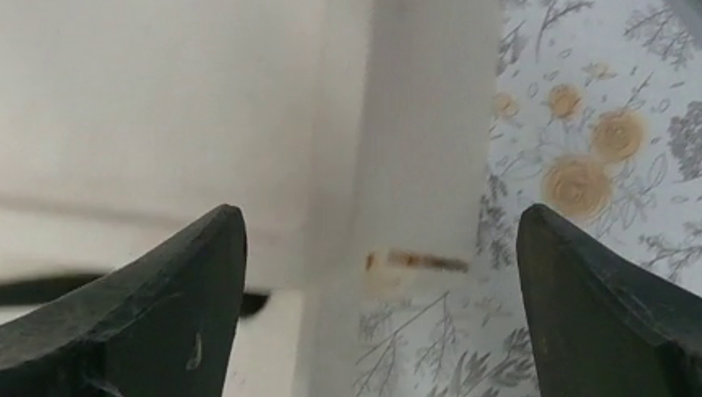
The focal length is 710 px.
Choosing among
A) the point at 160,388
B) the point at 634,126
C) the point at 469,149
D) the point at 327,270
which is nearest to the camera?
the point at 160,388

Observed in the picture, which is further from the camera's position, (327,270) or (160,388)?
(327,270)

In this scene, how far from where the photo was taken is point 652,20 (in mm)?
422

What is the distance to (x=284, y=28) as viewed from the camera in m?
0.225

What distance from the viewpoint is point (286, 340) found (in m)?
0.296

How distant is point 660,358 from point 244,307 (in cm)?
23.7

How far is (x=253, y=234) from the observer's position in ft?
0.699

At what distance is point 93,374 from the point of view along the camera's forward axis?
0.077 m

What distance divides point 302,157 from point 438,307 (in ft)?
0.816

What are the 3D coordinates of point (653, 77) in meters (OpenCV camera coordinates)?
(0.185, -0.074, 0.418)

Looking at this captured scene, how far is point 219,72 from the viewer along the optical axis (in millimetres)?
231

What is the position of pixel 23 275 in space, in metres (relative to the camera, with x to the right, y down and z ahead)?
(-0.150, 0.035, 0.334)

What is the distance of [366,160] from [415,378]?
27.0 cm

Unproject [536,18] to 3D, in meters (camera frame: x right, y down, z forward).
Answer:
(0.120, -0.116, 0.444)

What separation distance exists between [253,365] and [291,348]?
0.060 feet

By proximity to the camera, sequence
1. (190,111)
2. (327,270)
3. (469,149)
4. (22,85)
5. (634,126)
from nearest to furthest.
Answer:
(327,270) < (190,111) < (22,85) < (469,149) < (634,126)

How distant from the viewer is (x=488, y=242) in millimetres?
438

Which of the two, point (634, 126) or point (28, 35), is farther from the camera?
point (634, 126)

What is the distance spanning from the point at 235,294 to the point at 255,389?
0.168 metres

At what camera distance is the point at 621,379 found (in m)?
0.085

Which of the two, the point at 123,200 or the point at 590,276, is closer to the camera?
the point at 590,276

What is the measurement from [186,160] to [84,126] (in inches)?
1.66

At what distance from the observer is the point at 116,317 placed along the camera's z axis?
0.292 feet
